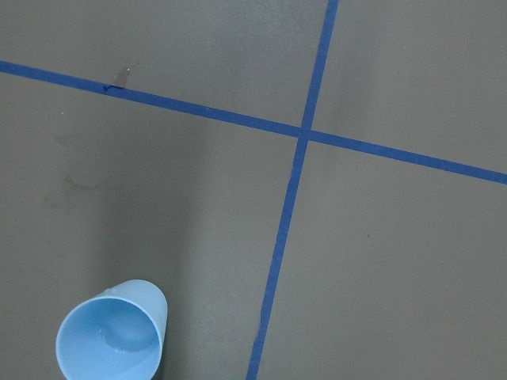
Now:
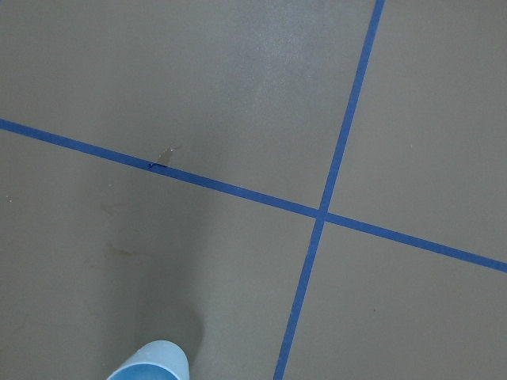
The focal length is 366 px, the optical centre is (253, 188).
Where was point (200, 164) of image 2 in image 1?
[162, 83]
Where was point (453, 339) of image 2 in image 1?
[456, 261]
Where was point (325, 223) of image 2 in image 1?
[309, 142]
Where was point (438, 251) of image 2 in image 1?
[437, 166]
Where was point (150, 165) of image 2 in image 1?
[105, 88]
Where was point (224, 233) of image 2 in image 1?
[196, 160]
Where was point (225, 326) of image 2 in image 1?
[204, 261]
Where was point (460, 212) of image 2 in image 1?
[462, 121]
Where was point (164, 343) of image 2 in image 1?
[137, 281]
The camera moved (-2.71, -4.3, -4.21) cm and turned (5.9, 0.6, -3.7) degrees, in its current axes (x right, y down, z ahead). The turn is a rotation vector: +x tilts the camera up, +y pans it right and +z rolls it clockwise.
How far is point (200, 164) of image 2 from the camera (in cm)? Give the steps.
Same point in image 1: (162, 83)
Lens distortion: small
With the camera's turn undone = (162, 83) rotated by (-5.9, -0.6, 3.7) degrees = (166, 117)
Parallax in y = 117 - 164 = -47 px
Pixels from centre = 117 - 188 = -71 px
Depth = (focal length * move down - pixels from centre * move ahead) / parallax = (366 * (-4.3) - (-71) * (-4.21)) / (-47) = (-1573.8 - 298.91) / (-47) = -1872.71 / (-47) = 39.8 cm
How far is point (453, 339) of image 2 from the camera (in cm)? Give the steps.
Same point in image 1: (456, 261)
Lens distortion: small
With the camera's turn undone = (456, 261) rotated by (-5.9, -0.6, 3.7) degrees = (450, 314)
Parallax in y = 314 - 339 = -25 px
Pixels from centre = 314 - 188 = 126 px
Depth = (focal length * move down - pixels from centre * move ahead) / parallax = (366 * (-4.3) - 126 * (-4.21)) / (-25) = (-1573.8 - (-530.46)) / (-25) = -1043.34 / (-25) = 41.7 cm
